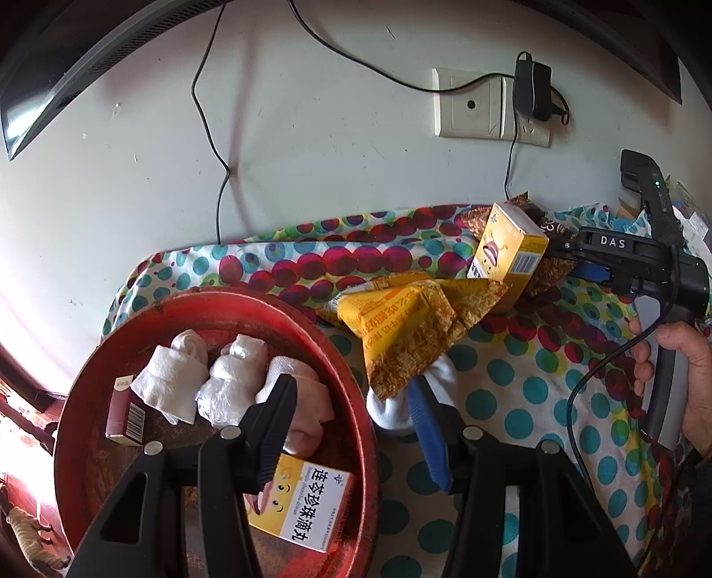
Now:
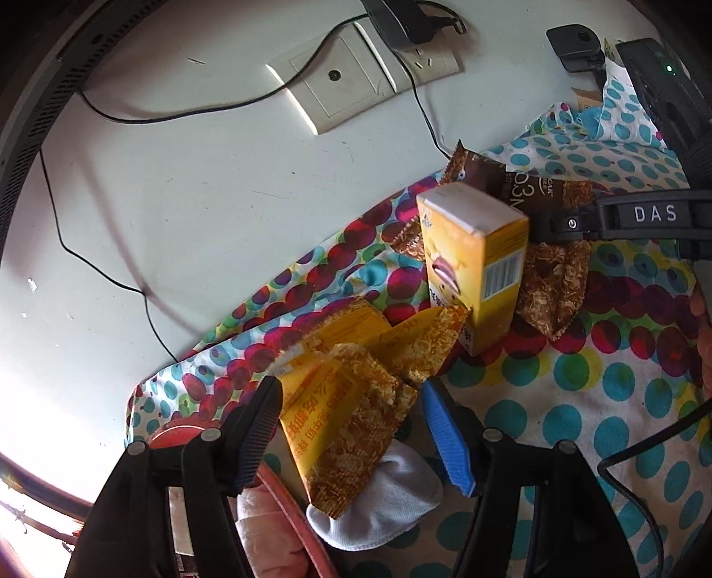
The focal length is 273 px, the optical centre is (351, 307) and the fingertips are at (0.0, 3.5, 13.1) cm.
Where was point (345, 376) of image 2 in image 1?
[421, 298]
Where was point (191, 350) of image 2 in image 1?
[239, 240]
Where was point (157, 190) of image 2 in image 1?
[299, 99]
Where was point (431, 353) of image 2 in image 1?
[480, 305]
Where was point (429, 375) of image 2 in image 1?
[477, 318]
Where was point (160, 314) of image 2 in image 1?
[230, 197]
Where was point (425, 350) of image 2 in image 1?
[476, 302]
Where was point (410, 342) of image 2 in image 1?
[467, 294]
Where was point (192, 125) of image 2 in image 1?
[359, 72]
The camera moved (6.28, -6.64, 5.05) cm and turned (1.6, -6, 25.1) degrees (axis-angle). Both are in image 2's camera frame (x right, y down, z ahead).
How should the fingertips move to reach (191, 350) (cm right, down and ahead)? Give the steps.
Same point in image 1: (239, 240)
Lens distortion: too large to triangulate
Depth ≈ 27.7 cm
Right of the camera ≈ -18.8 cm
Down from the camera ≈ 5.1 cm
From the fingertips = (right, down, depth) - fingertips = (-18.8, 5.1, 27.7) - (0.0, 3.5, 13.1) = (-18.8, 1.6, 14.6) cm
Between the fingers? no
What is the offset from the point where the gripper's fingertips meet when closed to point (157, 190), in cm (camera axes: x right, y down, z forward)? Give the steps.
Same point in image 1: (299, 99)
Lens distortion: too large to triangulate
Depth ≈ 18.6 cm
Right of the camera ≈ -17.7 cm
Down from the camera ≈ -10.7 cm
From the fingertips = (right, down, depth) - fingertips = (-17.7, -10.7, 18.6) - (0.0, 3.5, 13.1) = (-17.7, -14.2, 5.5) cm
Between the fingers? no
